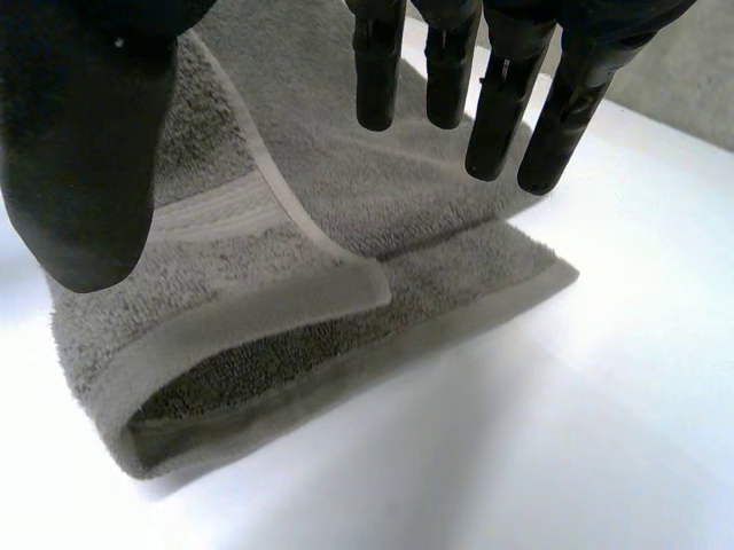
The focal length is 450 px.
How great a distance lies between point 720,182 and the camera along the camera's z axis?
49.8 cm

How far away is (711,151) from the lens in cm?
56.6

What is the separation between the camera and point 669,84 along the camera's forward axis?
601mm

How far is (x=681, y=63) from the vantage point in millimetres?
584

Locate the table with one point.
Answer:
(516, 435)

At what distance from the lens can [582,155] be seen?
502 millimetres

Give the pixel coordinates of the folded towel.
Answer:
[345, 195]

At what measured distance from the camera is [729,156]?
1.846ft

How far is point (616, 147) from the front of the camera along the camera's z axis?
0.530 m

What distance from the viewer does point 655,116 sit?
0.625m
